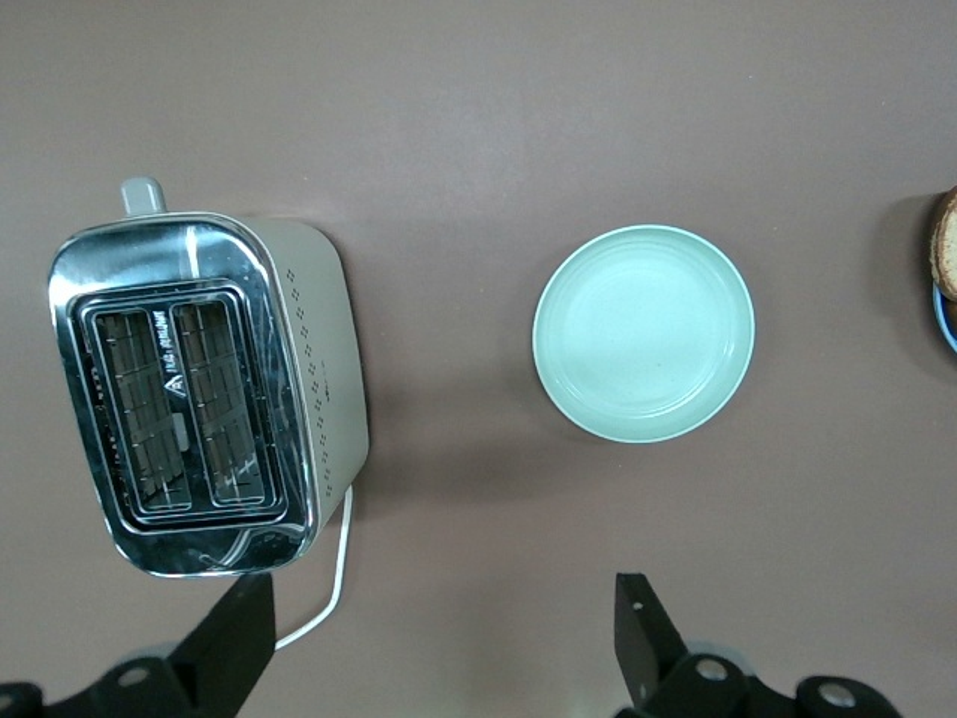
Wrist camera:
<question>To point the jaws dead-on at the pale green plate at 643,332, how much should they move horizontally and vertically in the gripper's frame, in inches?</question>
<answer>right 6.2 inches, up 2.3 inches</answer>
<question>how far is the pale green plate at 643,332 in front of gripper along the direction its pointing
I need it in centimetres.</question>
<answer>37.9 centimetres</answer>
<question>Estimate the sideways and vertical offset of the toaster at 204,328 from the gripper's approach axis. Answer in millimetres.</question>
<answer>left 175 millimetres, up 67 millimetres</answer>
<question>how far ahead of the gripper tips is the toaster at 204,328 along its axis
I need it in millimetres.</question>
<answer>225 millimetres</answer>
